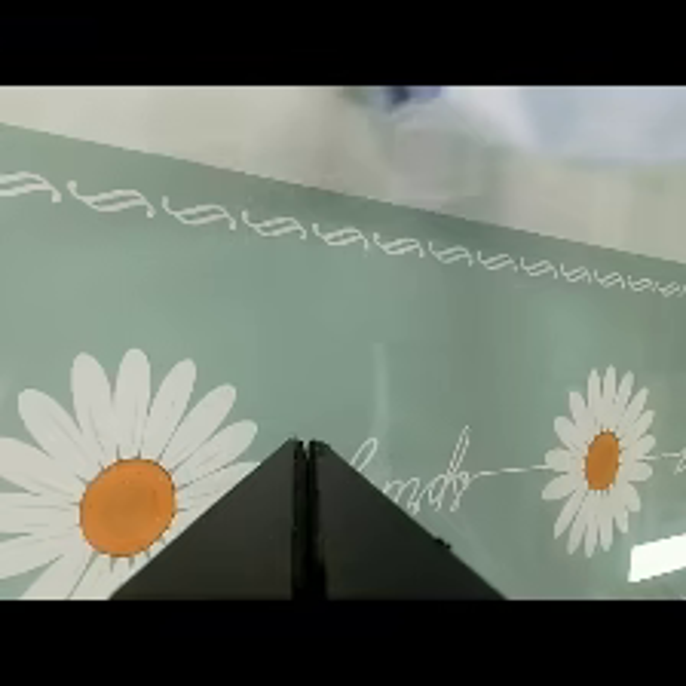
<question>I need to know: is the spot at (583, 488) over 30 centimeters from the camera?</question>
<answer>yes</answer>
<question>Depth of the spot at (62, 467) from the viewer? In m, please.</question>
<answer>0.262 meters</answer>
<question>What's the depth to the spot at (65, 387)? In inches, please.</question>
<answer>10.3 inches</answer>
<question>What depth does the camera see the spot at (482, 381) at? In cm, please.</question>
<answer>39.0 centimeters</answer>
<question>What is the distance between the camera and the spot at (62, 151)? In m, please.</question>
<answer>0.253 meters</answer>
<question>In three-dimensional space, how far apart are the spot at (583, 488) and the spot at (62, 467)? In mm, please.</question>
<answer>321 millimeters</answer>
